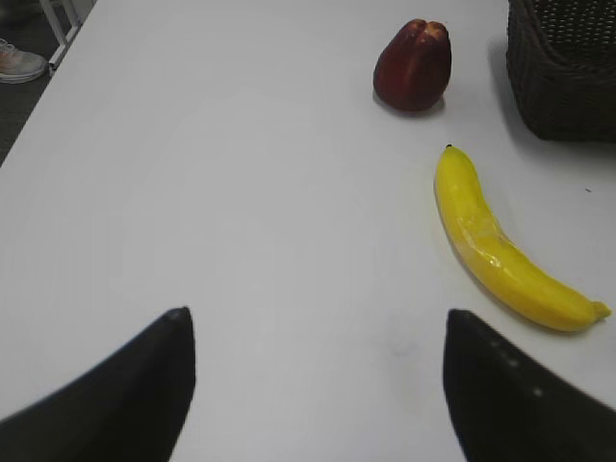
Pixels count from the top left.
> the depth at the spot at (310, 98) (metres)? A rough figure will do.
0.54
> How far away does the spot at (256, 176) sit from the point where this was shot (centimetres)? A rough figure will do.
46
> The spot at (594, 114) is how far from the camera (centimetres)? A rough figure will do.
45
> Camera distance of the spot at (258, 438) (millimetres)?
320
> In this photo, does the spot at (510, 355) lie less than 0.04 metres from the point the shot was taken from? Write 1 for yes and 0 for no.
0
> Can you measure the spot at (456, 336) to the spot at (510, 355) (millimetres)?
17
